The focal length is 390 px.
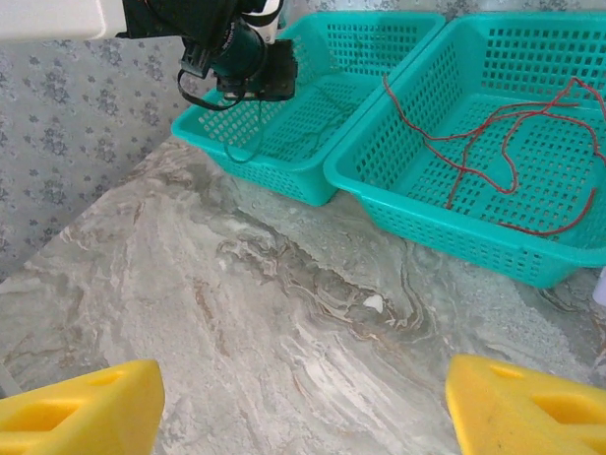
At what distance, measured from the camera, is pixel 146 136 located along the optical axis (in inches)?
30.17

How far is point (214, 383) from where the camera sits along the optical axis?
38.6cm

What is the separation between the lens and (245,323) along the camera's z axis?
0.422 m

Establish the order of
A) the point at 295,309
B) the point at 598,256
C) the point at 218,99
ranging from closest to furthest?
the point at 598,256
the point at 295,309
the point at 218,99

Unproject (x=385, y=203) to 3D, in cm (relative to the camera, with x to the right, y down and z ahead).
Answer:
(7.3, -2.1, 34.1)

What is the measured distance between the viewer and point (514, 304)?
1.172 ft

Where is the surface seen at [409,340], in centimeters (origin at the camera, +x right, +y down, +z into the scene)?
(10.1, 10.7, 36.2)

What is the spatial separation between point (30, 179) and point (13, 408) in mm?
697

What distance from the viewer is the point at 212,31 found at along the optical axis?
1.084ft

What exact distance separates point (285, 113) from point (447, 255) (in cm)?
38.9

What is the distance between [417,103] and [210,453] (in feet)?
1.466

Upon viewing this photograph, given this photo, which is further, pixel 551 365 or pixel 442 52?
pixel 442 52

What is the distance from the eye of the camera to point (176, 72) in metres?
0.778

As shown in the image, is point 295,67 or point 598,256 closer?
point 598,256

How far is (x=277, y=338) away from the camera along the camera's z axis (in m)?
0.400

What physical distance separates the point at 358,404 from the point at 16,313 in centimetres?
49.4

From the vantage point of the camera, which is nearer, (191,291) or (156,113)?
(191,291)

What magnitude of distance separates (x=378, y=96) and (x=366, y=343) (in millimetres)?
279

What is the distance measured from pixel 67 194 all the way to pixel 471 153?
0.666 metres

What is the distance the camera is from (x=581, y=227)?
37.8cm

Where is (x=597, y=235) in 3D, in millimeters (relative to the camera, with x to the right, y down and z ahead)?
(239, 7, 310)

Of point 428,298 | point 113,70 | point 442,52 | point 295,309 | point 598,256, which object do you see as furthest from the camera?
point 113,70

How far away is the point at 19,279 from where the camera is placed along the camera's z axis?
1.902ft
